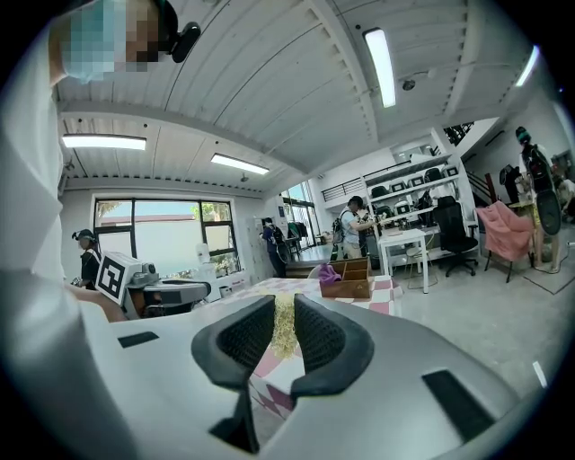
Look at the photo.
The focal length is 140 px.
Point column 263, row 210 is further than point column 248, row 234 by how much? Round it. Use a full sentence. Taking point column 248, row 234 as the reference, point column 263, row 210 is farther away by 4 feet.
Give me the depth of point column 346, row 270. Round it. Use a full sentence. Point column 346, row 270 lies at roughly 2 feet from the camera.
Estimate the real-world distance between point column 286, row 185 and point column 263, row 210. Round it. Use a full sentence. Point column 286, row 185 and point column 263, row 210 are 4 feet apart.
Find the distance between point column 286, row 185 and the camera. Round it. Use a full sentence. Along the camera's viewing axis, point column 286, row 185 is 13 feet out.
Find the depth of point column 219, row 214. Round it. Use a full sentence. Point column 219, row 214 lies at roughly 12 feet from the camera.
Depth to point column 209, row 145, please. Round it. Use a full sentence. The distance between the lens and point column 209, row 145 is 6 feet.
